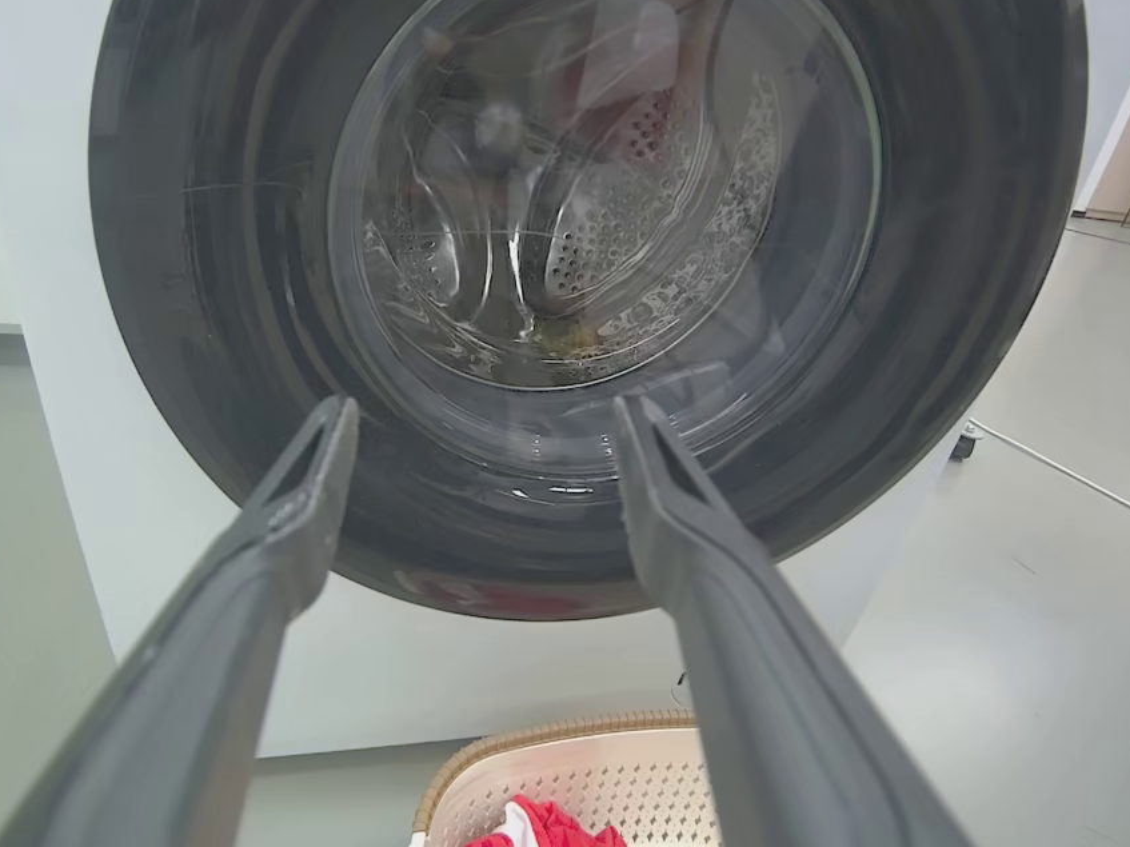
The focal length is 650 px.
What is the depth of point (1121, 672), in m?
0.790
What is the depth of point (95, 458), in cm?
36.9
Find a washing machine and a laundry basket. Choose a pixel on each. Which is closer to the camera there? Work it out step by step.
Washing machine: pixel (486, 158), depth: about 34.0 cm
Laundry basket: pixel (611, 764), depth: about 47.0 cm
Compare the depths: 34.0 < 47.0
Closer: washing machine
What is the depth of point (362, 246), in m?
0.333
